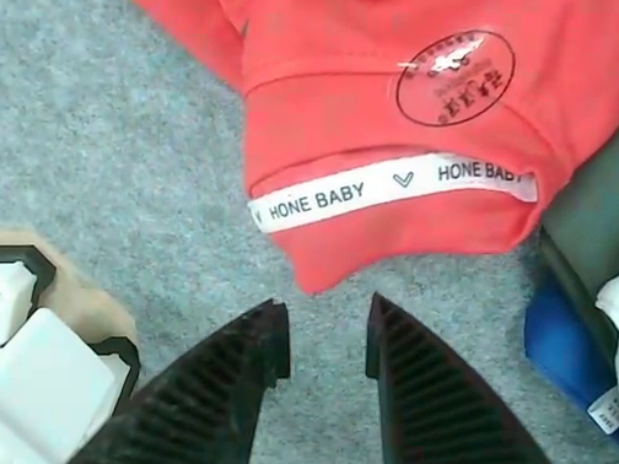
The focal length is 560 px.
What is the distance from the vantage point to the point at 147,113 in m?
0.190

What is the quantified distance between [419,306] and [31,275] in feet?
0.503

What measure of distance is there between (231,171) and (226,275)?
1.73 inches

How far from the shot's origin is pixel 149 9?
6.75 inches

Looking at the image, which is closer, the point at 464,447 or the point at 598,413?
the point at 464,447

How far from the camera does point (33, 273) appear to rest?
0.224 m

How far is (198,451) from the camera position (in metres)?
0.088

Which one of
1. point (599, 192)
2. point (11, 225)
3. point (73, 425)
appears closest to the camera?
point (599, 192)

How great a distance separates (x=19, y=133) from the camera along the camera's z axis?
0.199 m

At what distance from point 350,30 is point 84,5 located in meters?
0.092

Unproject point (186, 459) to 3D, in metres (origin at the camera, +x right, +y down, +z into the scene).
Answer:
(-0.019, 0.035, 0.086)

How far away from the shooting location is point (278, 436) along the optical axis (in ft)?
0.847

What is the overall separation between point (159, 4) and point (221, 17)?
1.9 cm

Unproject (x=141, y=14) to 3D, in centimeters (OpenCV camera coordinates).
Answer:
(-5.1, -6.7, 17.5)

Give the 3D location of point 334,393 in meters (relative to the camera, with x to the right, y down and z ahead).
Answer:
(0.011, 0.070, 0.241)

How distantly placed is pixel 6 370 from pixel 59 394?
0.021 meters

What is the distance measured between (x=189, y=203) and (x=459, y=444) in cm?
14.2

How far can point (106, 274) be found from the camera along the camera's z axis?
0.224 metres

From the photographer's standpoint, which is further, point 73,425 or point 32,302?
point 32,302

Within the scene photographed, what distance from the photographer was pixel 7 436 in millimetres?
160

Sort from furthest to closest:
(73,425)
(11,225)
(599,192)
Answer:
1. (11,225)
2. (73,425)
3. (599,192)

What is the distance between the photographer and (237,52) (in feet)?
0.569

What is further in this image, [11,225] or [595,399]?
[11,225]
